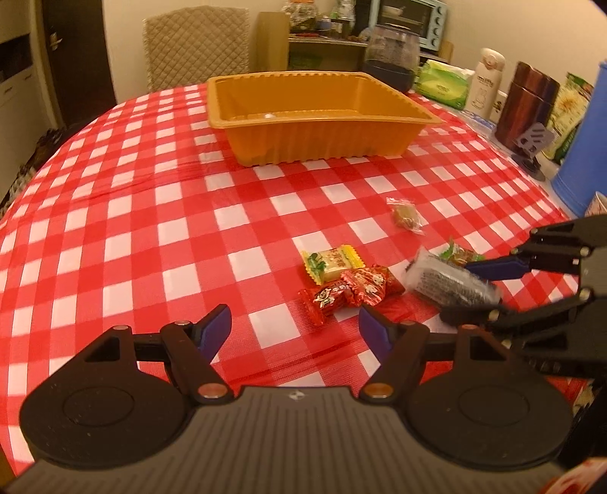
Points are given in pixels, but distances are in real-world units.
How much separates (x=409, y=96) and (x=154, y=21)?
949 millimetres

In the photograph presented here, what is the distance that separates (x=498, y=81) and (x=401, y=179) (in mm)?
436

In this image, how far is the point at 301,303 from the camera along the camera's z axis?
0.194 meters

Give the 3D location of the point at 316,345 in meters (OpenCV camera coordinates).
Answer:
(0.013, 0.067, 0.173)

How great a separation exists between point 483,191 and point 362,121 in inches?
7.65

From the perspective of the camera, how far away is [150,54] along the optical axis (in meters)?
0.803

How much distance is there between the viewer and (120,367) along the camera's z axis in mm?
61

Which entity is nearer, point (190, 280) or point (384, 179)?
point (190, 280)

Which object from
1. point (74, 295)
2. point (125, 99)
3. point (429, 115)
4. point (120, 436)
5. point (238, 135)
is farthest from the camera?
point (125, 99)

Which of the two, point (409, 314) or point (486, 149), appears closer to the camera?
point (409, 314)

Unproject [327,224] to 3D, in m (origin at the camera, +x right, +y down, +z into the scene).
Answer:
(0.028, -0.014, 0.250)

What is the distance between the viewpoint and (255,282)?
0.669 ft

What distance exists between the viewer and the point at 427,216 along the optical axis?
0.268 meters

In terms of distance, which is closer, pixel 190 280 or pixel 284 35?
pixel 190 280

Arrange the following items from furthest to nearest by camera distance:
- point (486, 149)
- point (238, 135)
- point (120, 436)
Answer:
1. point (486, 149)
2. point (238, 135)
3. point (120, 436)

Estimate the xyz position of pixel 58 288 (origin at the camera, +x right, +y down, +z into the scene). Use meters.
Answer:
(-0.206, 0.042, 0.179)

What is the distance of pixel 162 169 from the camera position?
294 millimetres

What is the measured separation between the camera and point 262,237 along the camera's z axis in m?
0.235

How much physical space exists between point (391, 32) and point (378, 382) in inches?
25.49

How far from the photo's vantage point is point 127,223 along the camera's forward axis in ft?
0.769

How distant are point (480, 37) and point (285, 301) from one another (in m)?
1.452

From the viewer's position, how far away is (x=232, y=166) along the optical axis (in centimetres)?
30.1

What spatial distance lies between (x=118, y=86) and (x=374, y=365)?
148.2cm
